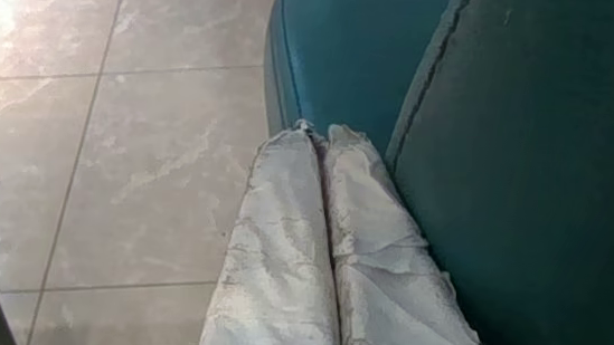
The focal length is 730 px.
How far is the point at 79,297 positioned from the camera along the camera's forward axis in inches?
41.95

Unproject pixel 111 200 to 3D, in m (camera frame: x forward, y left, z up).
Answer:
(1.247, 0.342, -0.049)

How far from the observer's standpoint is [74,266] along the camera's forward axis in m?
1.12

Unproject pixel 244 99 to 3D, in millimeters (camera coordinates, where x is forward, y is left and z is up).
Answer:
(1503, 131, 149)

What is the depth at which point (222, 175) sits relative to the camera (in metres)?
1.31

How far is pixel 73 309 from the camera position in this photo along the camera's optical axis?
1049mm

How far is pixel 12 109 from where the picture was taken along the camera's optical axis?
4.821 ft

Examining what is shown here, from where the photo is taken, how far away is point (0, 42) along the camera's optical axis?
170.1 cm

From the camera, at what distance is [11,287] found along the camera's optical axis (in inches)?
42.48

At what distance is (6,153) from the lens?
1.35m

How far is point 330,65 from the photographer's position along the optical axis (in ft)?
1.16
